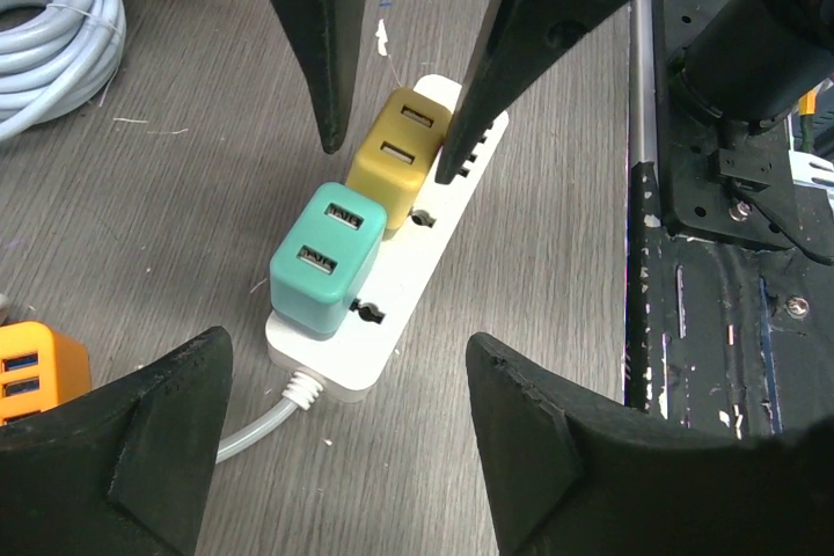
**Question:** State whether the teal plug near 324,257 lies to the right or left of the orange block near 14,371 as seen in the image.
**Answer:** right

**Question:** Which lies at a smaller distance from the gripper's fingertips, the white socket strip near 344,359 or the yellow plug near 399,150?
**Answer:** the white socket strip

